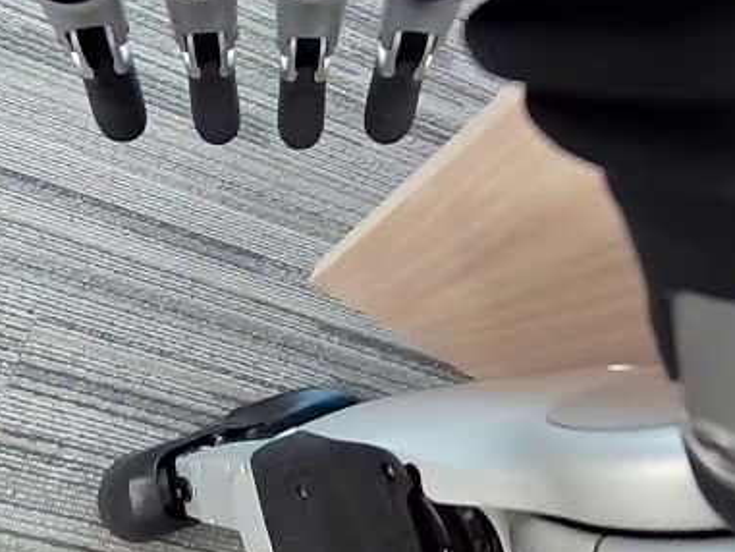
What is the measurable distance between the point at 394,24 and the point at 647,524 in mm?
106

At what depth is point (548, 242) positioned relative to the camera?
27.2 cm

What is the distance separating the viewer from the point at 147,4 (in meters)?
0.513

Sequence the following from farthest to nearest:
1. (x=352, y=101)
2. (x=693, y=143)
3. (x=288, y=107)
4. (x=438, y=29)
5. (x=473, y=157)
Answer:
(x=352, y=101)
(x=473, y=157)
(x=288, y=107)
(x=438, y=29)
(x=693, y=143)

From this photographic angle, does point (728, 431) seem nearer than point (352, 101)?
Yes

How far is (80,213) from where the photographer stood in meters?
0.442

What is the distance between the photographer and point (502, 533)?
0.121 m

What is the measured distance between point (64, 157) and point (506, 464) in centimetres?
45.2

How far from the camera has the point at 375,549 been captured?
0.141 m

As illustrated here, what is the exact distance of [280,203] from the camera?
513 millimetres

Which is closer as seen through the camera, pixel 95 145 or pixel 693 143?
pixel 693 143

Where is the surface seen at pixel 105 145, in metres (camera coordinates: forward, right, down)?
(0.464, -0.221, -0.110)

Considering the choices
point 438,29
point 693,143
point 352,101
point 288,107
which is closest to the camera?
point 693,143

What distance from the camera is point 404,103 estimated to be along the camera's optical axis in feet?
0.502

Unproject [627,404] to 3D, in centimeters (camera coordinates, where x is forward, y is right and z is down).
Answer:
(10.4, 4.2, 2.1)

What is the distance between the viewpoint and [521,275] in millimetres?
301

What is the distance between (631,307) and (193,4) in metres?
0.242

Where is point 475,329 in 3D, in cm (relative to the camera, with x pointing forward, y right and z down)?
(37.6, 6.5, 3.2)

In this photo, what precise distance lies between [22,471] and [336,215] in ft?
1.050

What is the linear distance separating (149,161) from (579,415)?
44.7 centimetres

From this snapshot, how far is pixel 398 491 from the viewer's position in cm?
13.0

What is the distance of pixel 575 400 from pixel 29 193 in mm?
449
